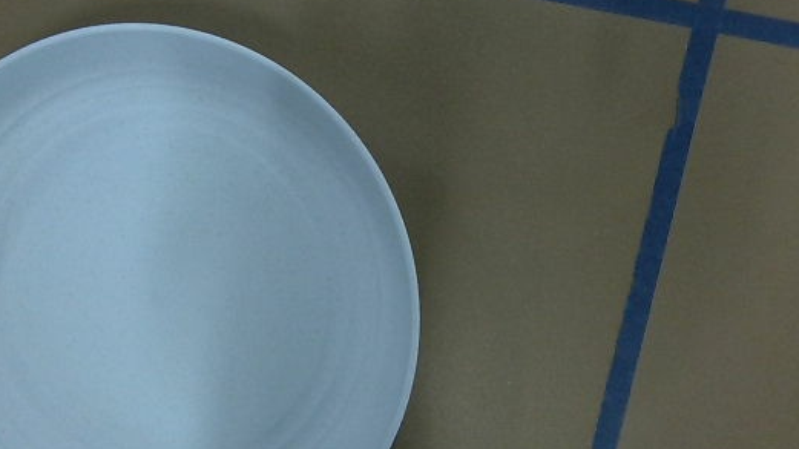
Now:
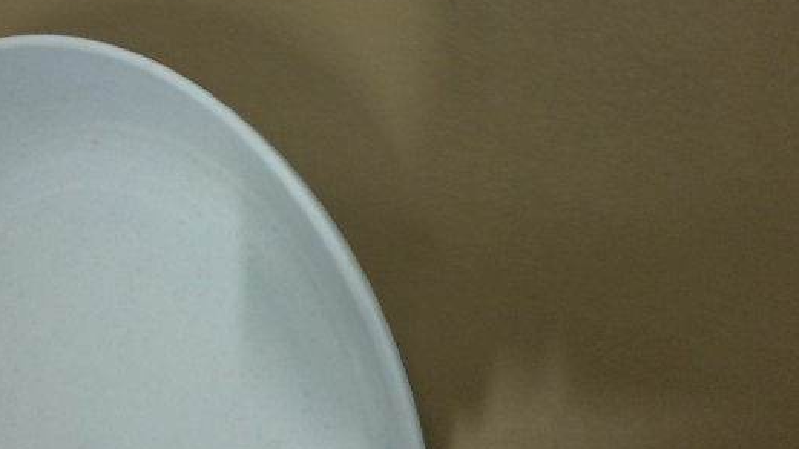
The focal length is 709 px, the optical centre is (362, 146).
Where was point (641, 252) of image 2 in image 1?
[431, 191]
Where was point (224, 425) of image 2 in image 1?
[151, 259]
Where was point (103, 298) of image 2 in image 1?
[76, 164]
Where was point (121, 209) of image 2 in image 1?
[99, 106]
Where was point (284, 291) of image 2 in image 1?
[205, 180]
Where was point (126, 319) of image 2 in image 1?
[91, 181]
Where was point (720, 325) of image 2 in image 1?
[466, 241]
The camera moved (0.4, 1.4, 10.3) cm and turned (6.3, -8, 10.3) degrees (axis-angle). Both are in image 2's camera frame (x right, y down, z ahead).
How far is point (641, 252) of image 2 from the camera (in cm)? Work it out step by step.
Match in image 1: (431, 191)
Lens distortion: small
With the camera's turn undone = (431, 191) rotated by (-6.3, 8, -10.3) degrees = (548, 249)
Parallax in x = 548 - 641 = -93 px
Pixels from centre = 548 - 362 = 186 px
Depth = (focal length · move right - pixels from centre · move ahead) / parallax = (709 · 0.4 - 186 · 10.3) / (-93) = (283.6 - 1915.8) / (-93) = -1632.2 / (-93) = 17.6 cm
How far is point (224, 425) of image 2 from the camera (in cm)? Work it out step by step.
Match in image 1: (151, 259)
Lens distortion: small
With the camera's turn undone = (151, 259) rotated by (-6.3, 8, -10.3) degrees = (281, 363)
Parallax in y = 363 - 425 = -62 px
Pixels from centre = 363 - 146 = 217 px
Depth = (focal length · move down - pixels from centre · move ahead) / parallax = (709 · 1.4 - 217 · 10.3) / (-62) = (992.6 - 2235.1) / (-62) = -1242.5 / (-62) = 20.0 cm
